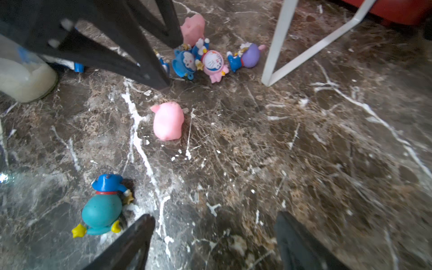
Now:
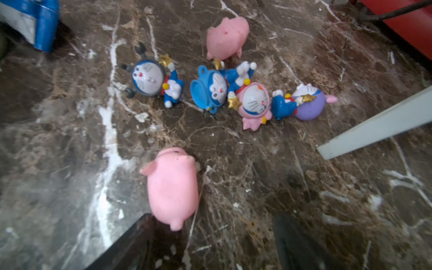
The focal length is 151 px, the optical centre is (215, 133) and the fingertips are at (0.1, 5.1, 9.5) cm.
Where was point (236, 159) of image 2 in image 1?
[210, 101]
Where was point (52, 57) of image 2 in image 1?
[85, 75]
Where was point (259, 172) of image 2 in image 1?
[225, 104]
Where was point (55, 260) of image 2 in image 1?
[118, 168]
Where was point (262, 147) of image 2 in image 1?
[226, 90]
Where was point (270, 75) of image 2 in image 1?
[227, 46]
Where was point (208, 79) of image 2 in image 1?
[181, 56]
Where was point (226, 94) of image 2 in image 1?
[194, 62]
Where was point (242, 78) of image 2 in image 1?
[201, 49]
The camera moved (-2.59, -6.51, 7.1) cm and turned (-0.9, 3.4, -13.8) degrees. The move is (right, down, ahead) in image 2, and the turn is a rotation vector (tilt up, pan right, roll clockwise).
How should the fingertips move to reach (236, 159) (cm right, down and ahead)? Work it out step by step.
Same point in image 1: (210, 101)
Lens distortion: small
Corrected for the turn = (210, 101) rotated by (0.9, -3.4, 13.8) degrees = (209, 97)
Disparity in y = 97 - 159 = -62 px
Pixels from centre = 97 - 133 = -36 px
Depth = (focal length * move down - pixels from centre * move ahead) / disparity = (151 * (-6.51) - (-36) * 7.1) / (-62) = (-983.01 - (-255.6)) / (-62) = -727.41 / (-62) = 11.7 cm
Right of the camera = (x - centre x) * depth / focal length = (236 - 215) * 11.7 / 151 = 1.6 cm
Down from the camera = (y - centre y) * depth / focal length = (159 - 133) * 11.7 / 151 = 2.0 cm
From the fingertips = (right, down, depth) - fingertips = (1.6, 2.0, 11.7) - (0.1, 5.1, 9.5) = (1.5, -3.1, 2.2) cm
Would closing now pinch that exact spot? no
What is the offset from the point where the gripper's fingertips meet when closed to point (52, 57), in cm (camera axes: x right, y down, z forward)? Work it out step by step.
Same point in image 1: (85, 75)
Lens distortion: small
Corrected for the turn = (85, 75) rotated by (0.9, -3.4, 13.8) degrees = (87, 37)
Disparity in x = 87 - 52 = 35 px
Pixels from centre = 87 - 215 = -128 px
Depth = (focal length * move right - pixels from centre * move ahead) / disparity = (151 * (-2.59) - (-128) * 7.1) / 35 = (-391.09 - (-908.8)) / 35 = 517.71 / 35 = 14.8 cm
Right of the camera ≈ -16.1 cm
Down from the camera ≈ -7.0 cm
From the fingertips = (right, down, depth) - fingertips = (-16.1, -7.0, 14.8) - (0.1, 5.1, 9.5) = (-16.2, -12.1, 5.3) cm
Would closing now pinch that exact spot? no
